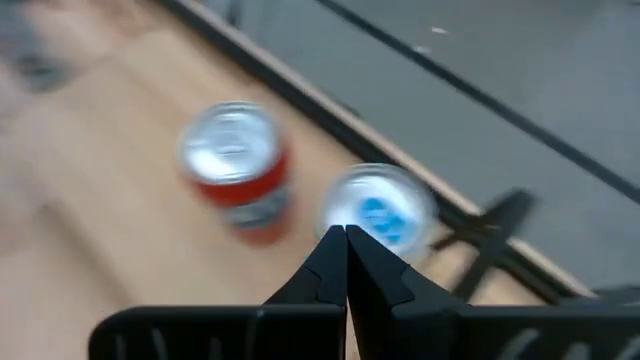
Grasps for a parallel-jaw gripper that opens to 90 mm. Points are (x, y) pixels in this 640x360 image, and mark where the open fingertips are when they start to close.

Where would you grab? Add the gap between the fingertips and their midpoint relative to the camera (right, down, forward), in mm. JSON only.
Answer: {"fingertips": [[181, 197], [300, 148]], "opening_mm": 81, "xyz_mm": [-48, -6, 208]}

